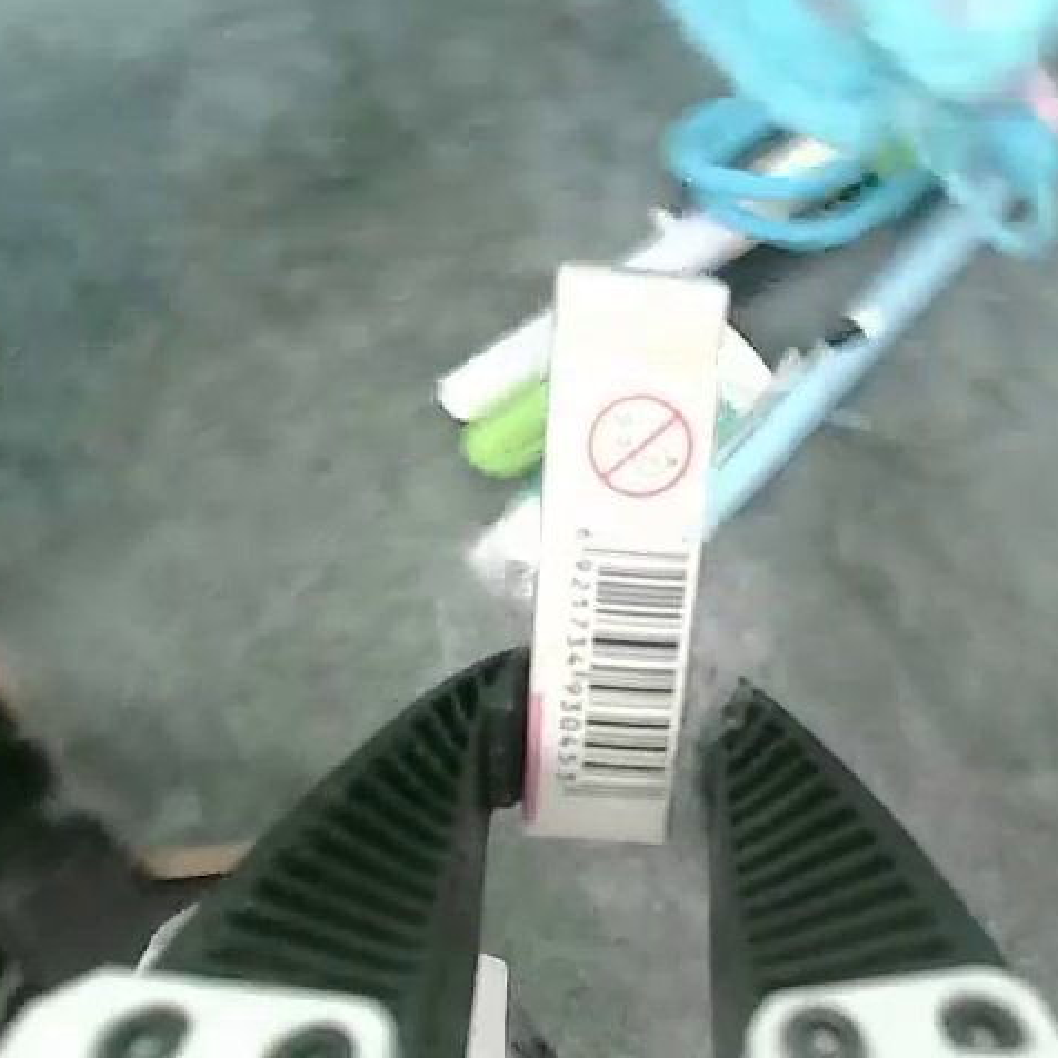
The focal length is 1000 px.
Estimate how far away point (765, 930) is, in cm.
8.8
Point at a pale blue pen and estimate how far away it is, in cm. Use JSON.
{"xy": [870, 350], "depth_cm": 23.9}
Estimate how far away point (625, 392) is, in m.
0.099
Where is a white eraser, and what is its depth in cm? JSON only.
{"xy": [630, 550], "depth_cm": 10.5}
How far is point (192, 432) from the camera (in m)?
0.229
